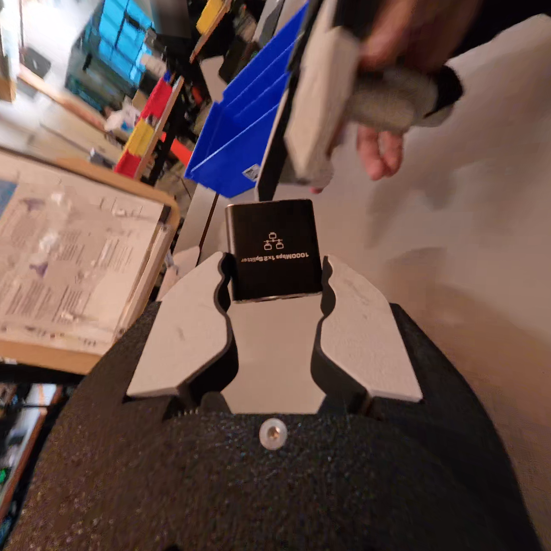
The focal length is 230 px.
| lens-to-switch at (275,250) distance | 131 mm. |
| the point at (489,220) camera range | 183 mm. |
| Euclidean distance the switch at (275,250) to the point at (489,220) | 179 mm. |
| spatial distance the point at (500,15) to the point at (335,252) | 198 mm. |
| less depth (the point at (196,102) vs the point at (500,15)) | The point at (500,15). |
